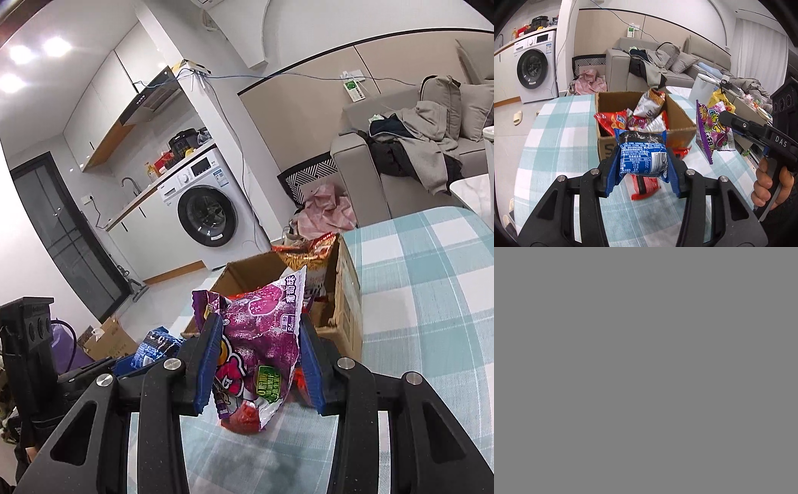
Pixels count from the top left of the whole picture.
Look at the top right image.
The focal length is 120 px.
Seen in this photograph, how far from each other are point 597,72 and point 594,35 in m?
0.865

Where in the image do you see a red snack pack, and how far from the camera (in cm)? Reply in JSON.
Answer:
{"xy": [646, 184], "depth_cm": 24.5}

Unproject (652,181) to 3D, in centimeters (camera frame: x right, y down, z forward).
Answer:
(2.2, 15.1, 25.3)

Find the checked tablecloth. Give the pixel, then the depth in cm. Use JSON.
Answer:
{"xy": [560, 142], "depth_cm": 31.9}

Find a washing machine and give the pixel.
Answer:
(536, 66)

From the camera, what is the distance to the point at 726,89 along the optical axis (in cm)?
127.2

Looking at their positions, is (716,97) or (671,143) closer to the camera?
(671,143)

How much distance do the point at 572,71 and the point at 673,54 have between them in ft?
6.666

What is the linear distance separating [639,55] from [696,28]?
79.99 inches

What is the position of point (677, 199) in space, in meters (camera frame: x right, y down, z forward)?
(0.091, 0.212, 0.244)

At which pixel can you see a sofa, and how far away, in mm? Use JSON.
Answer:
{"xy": [678, 78], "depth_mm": 1831}

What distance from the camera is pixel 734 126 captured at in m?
0.121

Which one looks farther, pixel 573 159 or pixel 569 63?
pixel 569 63

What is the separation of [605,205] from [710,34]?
4.042m

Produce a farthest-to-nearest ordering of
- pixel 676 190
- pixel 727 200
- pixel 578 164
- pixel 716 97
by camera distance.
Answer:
1. pixel 716 97
2. pixel 578 164
3. pixel 676 190
4. pixel 727 200

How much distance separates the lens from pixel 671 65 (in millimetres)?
2000

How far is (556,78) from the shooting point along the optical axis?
1.445 meters

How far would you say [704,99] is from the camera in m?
0.875

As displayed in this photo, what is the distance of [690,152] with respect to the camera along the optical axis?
36.7 cm

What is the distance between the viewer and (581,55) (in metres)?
1.979

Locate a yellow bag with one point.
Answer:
[722,99]

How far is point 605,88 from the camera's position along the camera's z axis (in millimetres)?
1859

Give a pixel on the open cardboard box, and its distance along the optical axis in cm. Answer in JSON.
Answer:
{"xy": [684, 116], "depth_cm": 34.6}
